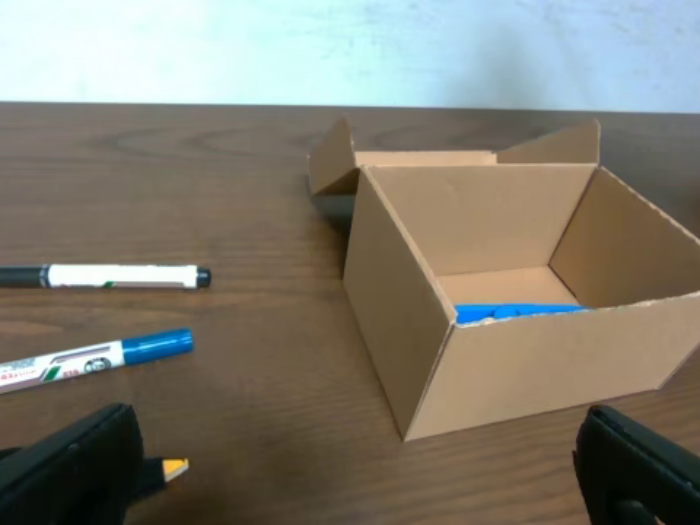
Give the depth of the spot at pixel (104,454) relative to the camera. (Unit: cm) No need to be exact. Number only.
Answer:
8
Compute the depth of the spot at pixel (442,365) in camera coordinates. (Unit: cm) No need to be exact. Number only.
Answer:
22
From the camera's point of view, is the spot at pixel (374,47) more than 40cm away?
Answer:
yes
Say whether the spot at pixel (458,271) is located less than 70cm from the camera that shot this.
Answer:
yes
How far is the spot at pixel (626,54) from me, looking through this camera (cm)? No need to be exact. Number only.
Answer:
71
